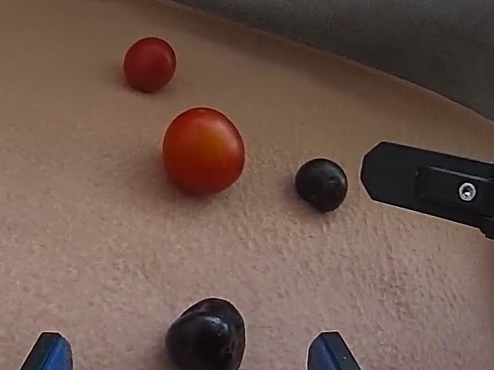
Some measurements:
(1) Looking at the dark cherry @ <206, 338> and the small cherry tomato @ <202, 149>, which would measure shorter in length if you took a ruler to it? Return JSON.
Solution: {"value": "dark cherry"}
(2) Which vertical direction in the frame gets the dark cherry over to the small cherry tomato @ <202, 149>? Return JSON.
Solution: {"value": "up"}
